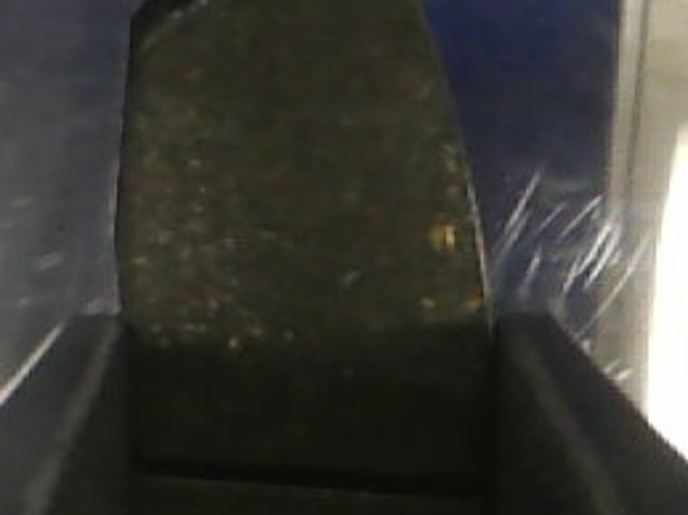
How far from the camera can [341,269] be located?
4.72 inches

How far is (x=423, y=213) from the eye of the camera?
121mm

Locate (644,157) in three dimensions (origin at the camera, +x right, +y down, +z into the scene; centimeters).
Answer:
(9.9, -3.3, 43.7)

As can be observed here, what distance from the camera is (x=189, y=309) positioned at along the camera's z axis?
0.391ft

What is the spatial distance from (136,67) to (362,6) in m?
0.02

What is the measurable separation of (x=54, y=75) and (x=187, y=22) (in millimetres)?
366

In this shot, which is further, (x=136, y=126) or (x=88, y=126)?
(x=88, y=126)

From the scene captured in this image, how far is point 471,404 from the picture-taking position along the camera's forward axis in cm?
11.9

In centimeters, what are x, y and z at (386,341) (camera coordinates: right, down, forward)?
(0.4, 0.7, 12.0)

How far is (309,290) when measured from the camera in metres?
0.12

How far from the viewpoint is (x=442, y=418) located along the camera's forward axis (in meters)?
0.12

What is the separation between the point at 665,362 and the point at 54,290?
18.8 cm

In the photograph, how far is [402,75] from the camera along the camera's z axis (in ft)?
0.40

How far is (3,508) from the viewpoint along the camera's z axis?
8.5cm

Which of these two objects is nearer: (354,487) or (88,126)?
(354,487)

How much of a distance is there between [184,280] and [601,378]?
38 mm

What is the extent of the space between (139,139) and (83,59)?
36.9cm

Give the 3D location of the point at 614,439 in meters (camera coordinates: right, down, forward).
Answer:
(0.019, 0.013, 0.096)

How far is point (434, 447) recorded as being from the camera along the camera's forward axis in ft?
0.39

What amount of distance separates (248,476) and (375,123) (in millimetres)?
33
